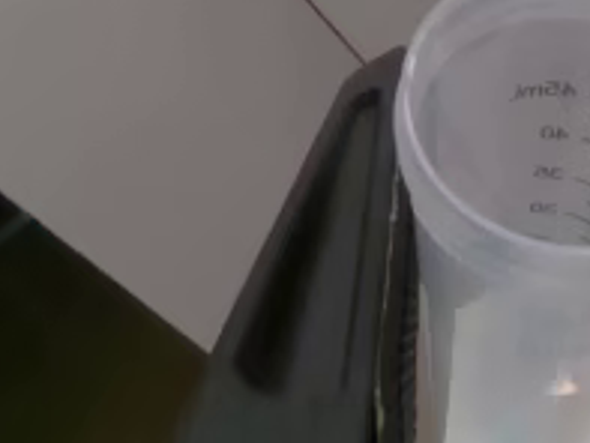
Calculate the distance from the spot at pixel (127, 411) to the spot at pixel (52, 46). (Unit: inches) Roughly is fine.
53 inches.
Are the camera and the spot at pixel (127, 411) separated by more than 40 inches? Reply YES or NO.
YES.
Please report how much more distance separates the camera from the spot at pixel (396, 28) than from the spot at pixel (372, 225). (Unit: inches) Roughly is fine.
43 inches.
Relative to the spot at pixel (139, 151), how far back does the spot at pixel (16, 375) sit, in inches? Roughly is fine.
62 inches.
